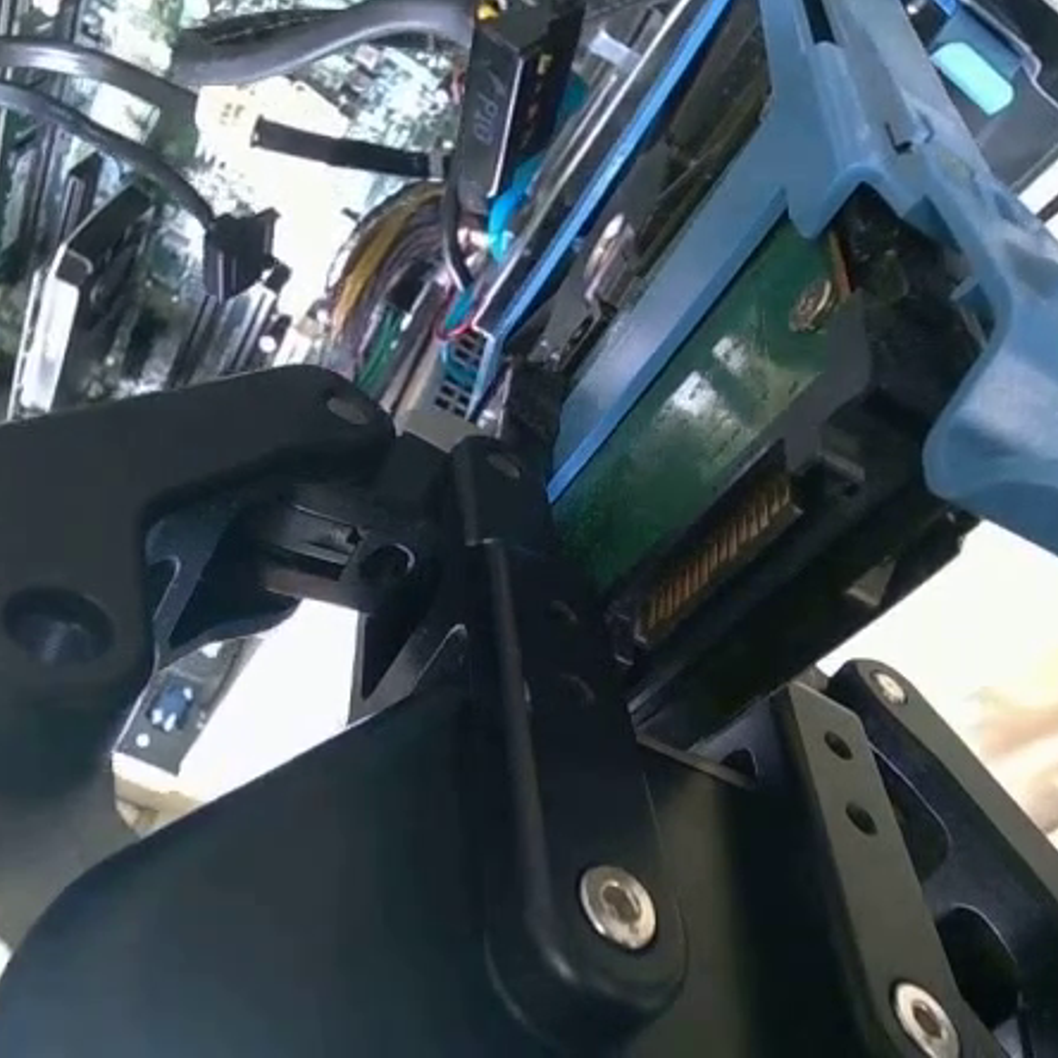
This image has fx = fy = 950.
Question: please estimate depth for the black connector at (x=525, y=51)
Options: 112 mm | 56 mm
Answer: 112 mm

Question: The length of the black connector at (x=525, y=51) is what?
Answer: 24 mm

